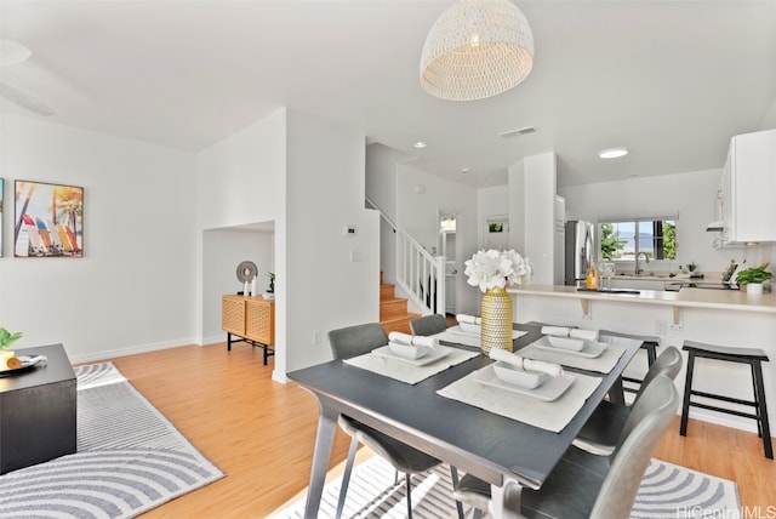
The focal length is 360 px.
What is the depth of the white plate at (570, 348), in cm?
178.6
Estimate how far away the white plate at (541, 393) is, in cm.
127.5
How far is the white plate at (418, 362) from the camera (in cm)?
163.7
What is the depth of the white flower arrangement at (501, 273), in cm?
168.7
